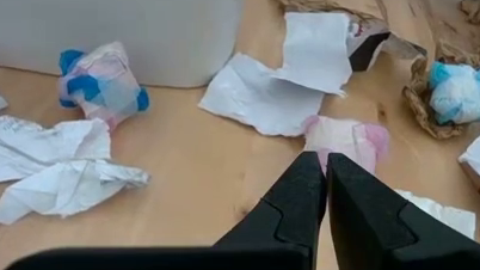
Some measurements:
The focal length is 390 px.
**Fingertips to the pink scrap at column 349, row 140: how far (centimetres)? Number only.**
12.8

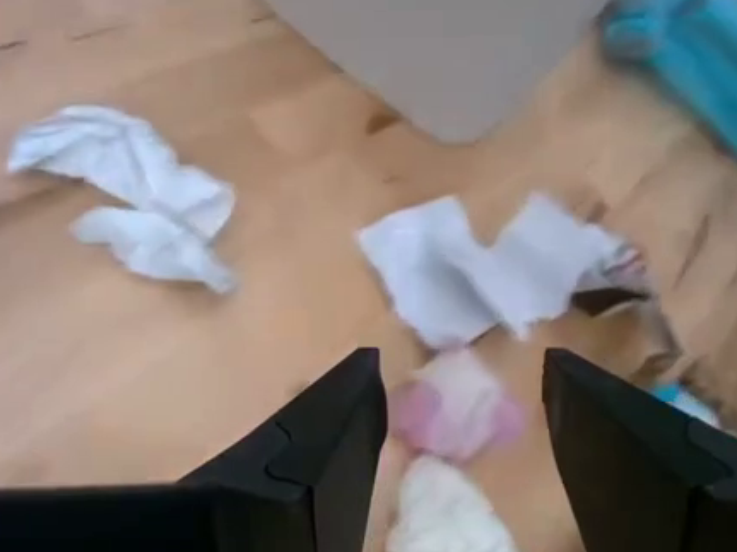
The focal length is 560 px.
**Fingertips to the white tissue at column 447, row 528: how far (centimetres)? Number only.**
14.6

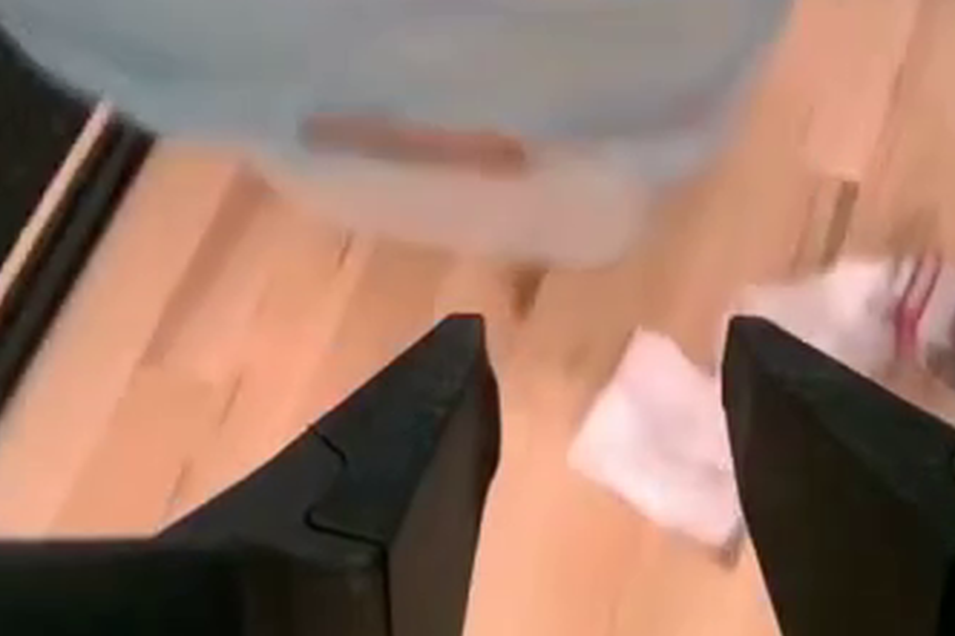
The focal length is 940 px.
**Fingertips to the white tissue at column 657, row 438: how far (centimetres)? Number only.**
33.7

